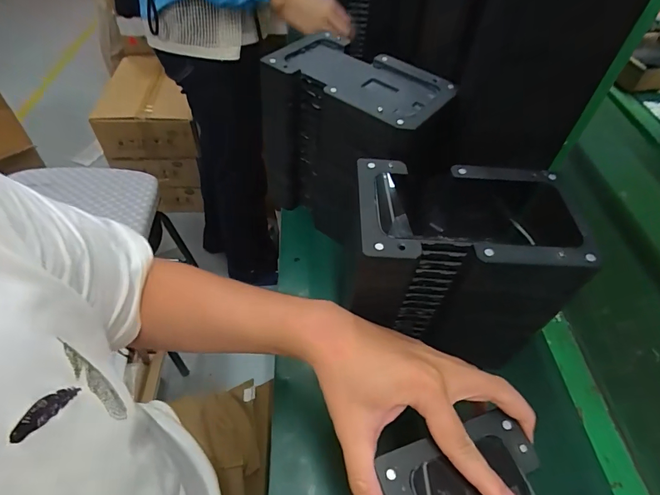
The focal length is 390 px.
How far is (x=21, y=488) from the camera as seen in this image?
0.572 ft

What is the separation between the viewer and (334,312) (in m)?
0.32

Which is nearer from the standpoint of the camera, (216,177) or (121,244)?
(121,244)

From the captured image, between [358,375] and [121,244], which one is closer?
[358,375]

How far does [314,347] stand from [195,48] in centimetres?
64.3

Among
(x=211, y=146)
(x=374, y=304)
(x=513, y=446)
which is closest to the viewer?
(x=513, y=446)

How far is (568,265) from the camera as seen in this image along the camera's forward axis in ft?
0.95

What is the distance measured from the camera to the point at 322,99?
1.380 feet

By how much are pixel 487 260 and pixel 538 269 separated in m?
0.04

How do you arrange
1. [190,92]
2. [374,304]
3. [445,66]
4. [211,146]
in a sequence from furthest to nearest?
[211,146]
[190,92]
[445,66]
[374,304]

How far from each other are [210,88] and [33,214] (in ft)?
2.08

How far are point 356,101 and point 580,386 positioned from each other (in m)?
0.38

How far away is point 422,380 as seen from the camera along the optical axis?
0.27 meters

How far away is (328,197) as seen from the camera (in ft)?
1.69

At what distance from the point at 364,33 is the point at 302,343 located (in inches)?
30.78

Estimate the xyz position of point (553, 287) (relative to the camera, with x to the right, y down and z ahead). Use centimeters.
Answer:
(17.6, 3.1, 30.9)

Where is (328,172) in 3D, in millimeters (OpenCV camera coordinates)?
(-2, -93, 486)

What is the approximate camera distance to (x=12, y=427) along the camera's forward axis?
0.579ft

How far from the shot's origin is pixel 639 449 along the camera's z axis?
0.43 metres

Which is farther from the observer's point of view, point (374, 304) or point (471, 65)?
point (471, 65)

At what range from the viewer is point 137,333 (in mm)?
353

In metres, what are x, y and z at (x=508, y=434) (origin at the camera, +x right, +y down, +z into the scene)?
(0.127, 0.133, 0.281)

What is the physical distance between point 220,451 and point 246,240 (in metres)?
1.10
